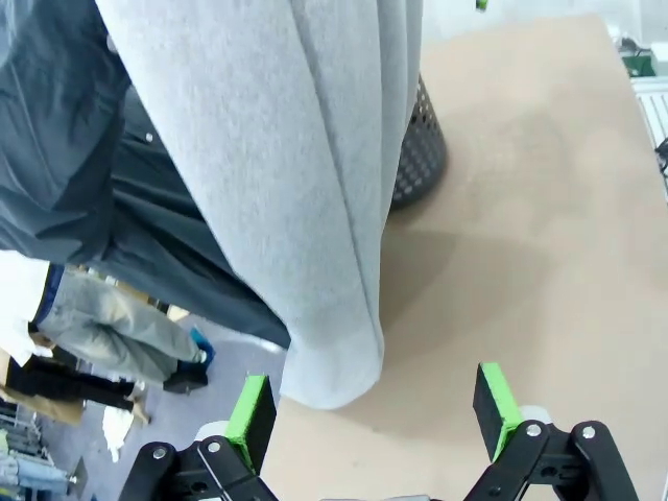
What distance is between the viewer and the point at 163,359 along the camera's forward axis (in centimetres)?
204.9

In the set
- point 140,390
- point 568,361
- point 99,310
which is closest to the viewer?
point 568,361

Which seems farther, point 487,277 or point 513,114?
point 513,114

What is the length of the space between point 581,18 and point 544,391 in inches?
28.49

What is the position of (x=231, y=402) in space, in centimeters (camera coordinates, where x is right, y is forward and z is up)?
(-54.2, 185.6, -77.8)

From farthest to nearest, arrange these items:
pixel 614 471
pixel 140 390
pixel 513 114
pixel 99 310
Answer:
pixel 140 390 → pixel 99 310 → pixel 513 114 → pixel 614 471

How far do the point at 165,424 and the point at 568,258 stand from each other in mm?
2378

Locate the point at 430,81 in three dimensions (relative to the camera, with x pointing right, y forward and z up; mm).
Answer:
(201, 708, 359)

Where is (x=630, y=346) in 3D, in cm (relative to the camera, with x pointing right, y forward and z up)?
(35.4, 34.1, -10.7)

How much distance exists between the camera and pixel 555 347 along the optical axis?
1.308 feet

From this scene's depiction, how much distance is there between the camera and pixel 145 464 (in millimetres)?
81

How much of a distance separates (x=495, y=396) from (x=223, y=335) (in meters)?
2.172

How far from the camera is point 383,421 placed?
1.595ft

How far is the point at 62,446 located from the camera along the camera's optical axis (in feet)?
9.075

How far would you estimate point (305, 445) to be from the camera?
53.3cm

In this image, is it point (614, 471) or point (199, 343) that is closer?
point (614, 471)

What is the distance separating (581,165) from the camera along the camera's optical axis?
461 mm

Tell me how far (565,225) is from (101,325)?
2012 mm

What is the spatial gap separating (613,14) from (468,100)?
52.66 inches

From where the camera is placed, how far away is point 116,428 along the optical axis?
229.3cm

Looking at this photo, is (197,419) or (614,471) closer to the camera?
(614,471)

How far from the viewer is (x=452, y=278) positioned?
519 millimetres

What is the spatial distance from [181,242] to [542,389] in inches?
20.79
